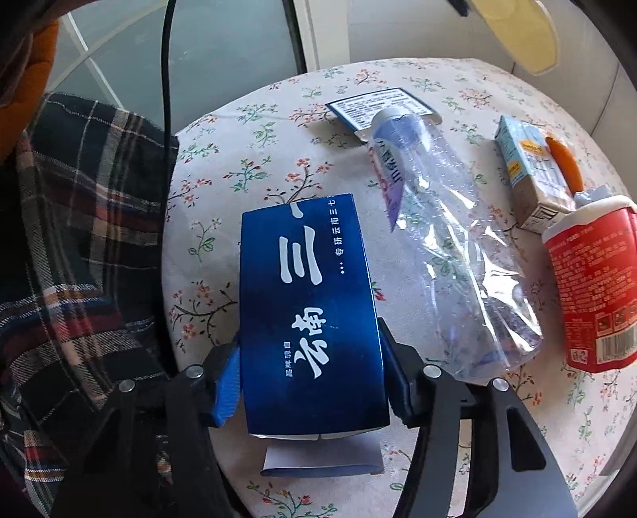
Tell me how far it is between the bench at column 223, row 171 and the dark blue box at column 309, row 311. Use centimeters. A rough figure will do. 15 cm
What is the true 3D distance from the spot at pixel column 264, row 144 to the spot at pixel column 204, row 235? Use centimeters. A rough figure will do. 10 cm
Distance from camera to the bench at column 223, row 171 minus distance to the dark blue box at column 309, row 311: what is it? Use centimeters. A rough figure will do. 10 cm
please estimate depth for the spot at pixel column 388, row 263
Use centimeters. A rough figure will do. 13 cm
Judge whether the spot at pixel column 204, row 235 lies more than 40 cm away from the camera. (yes/no) no
Could you estimate how far the spot at pixel column 262, row 97 is from the camera? Use centimeters. A rough figure will do. 24 cm
